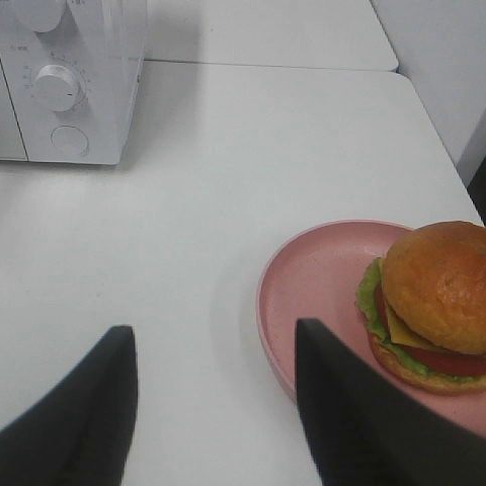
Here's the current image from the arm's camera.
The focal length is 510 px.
Depth-wise, along the approach, the round pink plate at pixel [296, 293] lies in front of the fingers by 27 cm.
Relative to the jaws, the side-to-side position of the round pink plate at pixel [296, 293] is 8 cm right.
To be level with the burger at pixel [448, 304], the gripper must still advance 18 cm.
The horizontal offset in the image from the tool tip to the burger at pixel [448, 304] is 15 cm right.
